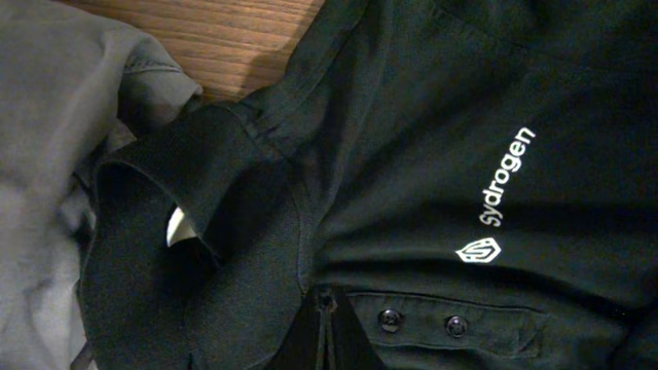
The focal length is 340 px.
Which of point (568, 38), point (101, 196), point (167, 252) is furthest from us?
point (568, 38)

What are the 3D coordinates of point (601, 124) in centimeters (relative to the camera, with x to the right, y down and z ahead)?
(15.4, -3.4, 18.6)

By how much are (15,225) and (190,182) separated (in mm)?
60

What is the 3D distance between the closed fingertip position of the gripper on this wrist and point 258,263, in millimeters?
68

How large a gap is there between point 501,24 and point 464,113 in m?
0.051

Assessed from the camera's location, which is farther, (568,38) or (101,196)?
(568,38)

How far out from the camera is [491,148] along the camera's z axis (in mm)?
182

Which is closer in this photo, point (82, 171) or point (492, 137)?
point (82, 171)

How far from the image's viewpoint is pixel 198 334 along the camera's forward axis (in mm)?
149

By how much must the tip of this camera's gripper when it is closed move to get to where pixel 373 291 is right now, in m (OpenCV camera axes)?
(0.025, 0.024, 0.086)

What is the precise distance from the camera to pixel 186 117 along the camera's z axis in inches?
5.80

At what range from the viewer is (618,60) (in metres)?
0.182

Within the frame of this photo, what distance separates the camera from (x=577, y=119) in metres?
0.187

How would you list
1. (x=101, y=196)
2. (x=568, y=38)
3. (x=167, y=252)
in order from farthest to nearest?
(x=568, y=38) > (x=167, y=252) > (x=101, y=196)

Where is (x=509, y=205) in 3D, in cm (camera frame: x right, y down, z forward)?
(10.1, 1.1, 18.6)

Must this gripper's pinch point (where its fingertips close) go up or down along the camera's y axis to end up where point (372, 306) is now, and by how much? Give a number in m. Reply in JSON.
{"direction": "down", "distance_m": 0.032}

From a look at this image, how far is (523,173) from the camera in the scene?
0.186m

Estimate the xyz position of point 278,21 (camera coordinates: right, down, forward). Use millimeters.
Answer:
(-28, -88, 176)

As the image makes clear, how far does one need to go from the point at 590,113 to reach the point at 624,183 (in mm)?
44

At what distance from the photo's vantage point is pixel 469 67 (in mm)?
181

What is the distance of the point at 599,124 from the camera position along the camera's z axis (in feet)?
0.612

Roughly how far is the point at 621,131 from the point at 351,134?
0.154 metres

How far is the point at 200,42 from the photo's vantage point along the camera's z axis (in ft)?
0.572

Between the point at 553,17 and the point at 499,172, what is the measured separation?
0.289ft

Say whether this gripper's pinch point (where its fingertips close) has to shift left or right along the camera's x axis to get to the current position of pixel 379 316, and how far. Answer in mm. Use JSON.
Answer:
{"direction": "right", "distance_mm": 28}

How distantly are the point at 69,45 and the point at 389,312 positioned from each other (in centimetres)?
19.0

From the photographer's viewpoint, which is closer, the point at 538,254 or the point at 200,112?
the point at 200,112
